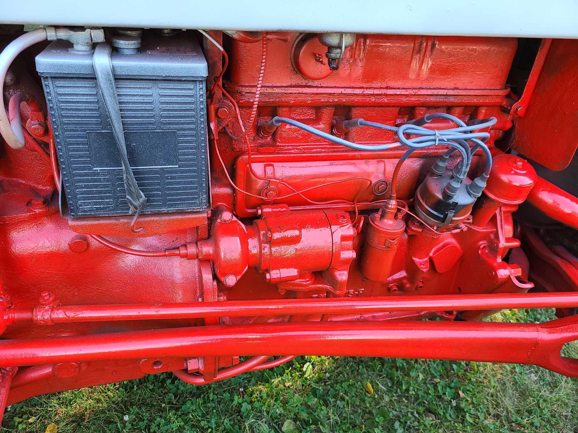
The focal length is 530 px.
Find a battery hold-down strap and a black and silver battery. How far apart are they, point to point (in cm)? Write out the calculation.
Battery hold-down strap: at (116, 123), depth ≈ 64.7 cm
Black and silver battery: at (145, 125), depth ≈ 67.6 cm
Gap across the image ≈ 2.7 cm
Depth gap = 67.6 - 64.7 = 2.9 cm
Straight-line distance = sqrt(gap across the image^2 + depth gap^2) = sqrt(2.7^2 + 2.9^2) = 4.0 cm
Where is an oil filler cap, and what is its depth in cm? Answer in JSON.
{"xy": [509, 179], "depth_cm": 89.4}
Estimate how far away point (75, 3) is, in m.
0.569
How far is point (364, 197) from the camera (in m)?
0.959
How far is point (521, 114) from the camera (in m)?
0.925
